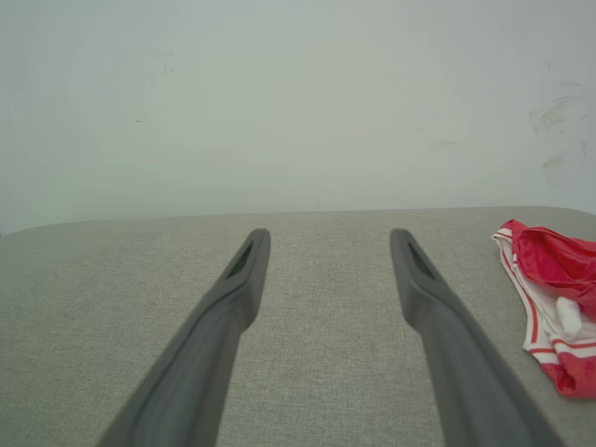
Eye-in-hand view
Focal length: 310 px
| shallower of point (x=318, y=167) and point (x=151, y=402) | point (x=151, y=402) |
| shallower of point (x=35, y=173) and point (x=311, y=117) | point (x=311, y=117) |
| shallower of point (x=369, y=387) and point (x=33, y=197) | point (x=369, y=387) |
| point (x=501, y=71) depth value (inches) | 19.4 |
